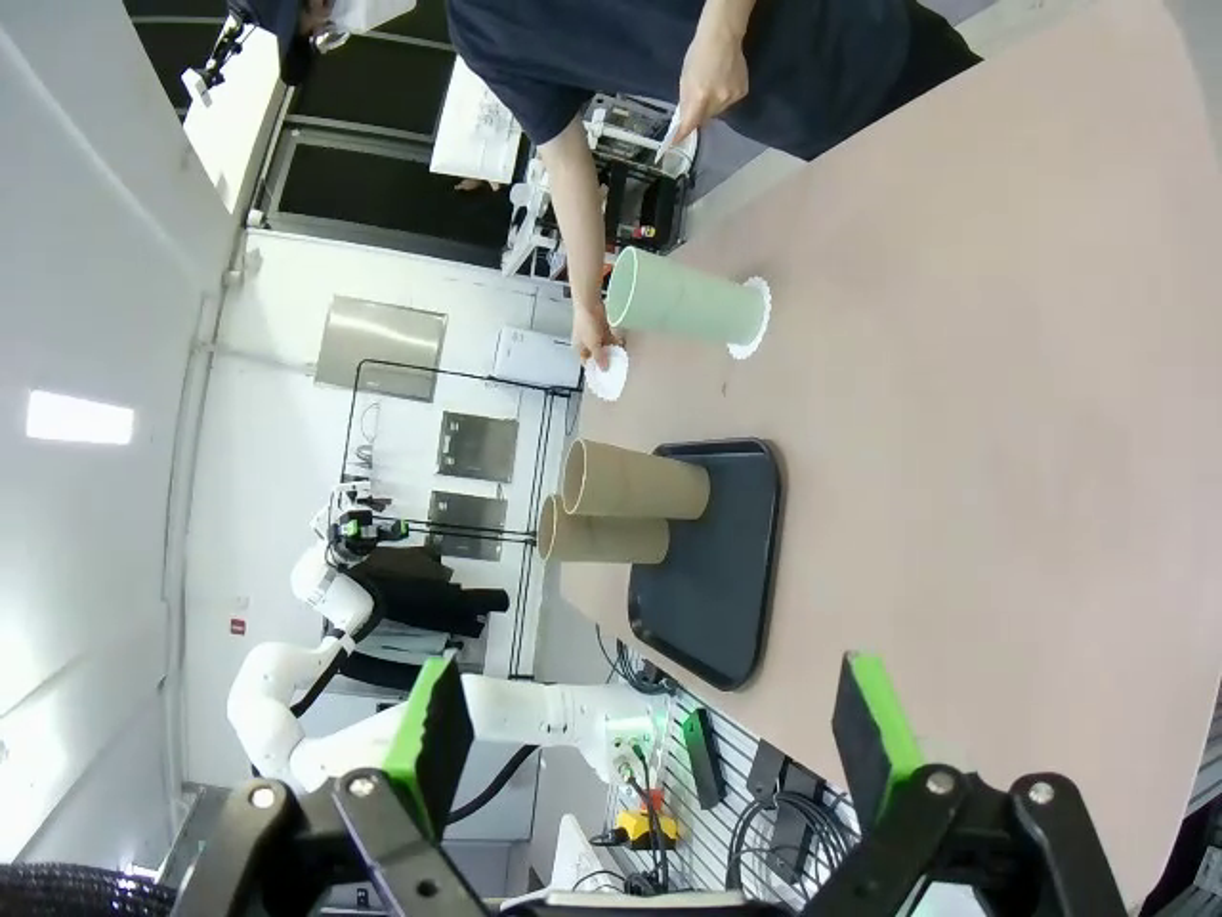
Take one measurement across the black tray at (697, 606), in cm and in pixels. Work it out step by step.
Physical size ≈ 26.6 cm
Edge pixels: (691, 672), (715, 442)
Size in the image = √((715 - 691)² + (672 - 442)²) = 231 px
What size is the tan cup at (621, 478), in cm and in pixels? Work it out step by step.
Physical size ≈ 17.3 cm
Edge pixels: (562, 476), (709, 483)
Size in the image = √((709 - 562)² + (483 - 476)²) = 147 px
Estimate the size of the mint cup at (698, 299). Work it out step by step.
Physical size ≈ 17.3 cm
Edge pixels: (609, 286), (764, 309)
Size in the image = √((764 - 609)² + (309 - 286)²) = 157 px
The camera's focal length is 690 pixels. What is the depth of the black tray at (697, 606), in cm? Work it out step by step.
Distance from the camera = focal length · physical size / size in the image = 690 · 26.6 / 231 = 79.5 cm
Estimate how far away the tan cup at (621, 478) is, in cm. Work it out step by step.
Distance from the camera = focal length · physical size / size in the image = 690 · 17.3 / 147 = 81.2 cm
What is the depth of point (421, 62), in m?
4.416
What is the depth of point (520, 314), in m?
4.676
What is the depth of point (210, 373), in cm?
403.0
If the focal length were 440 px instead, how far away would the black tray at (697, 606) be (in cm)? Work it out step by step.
Distance from the camera = focal length · physical size / size in the image = 440 · 26.6 / 231 = 50.7 cm
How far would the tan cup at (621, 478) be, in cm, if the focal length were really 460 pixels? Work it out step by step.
Distance from the camera = focal length · physical size / size in the image = 460 · 17.3 / 147 = 54.1 cm
